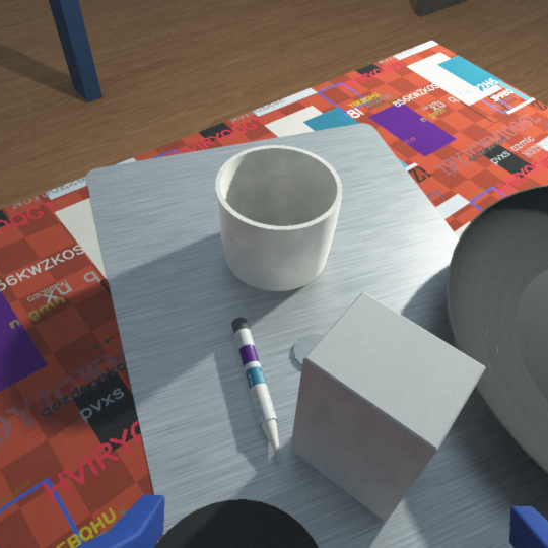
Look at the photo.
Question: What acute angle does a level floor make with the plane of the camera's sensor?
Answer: 39 degrees

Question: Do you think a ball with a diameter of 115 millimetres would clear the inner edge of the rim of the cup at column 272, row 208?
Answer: Nope

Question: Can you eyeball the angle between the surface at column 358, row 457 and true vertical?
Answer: 0 degrees

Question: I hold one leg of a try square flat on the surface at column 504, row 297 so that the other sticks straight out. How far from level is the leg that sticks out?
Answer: 74 degrees

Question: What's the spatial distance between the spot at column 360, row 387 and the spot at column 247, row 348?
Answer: 125 millimetres

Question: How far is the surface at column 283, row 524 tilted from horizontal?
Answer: 0 degrees

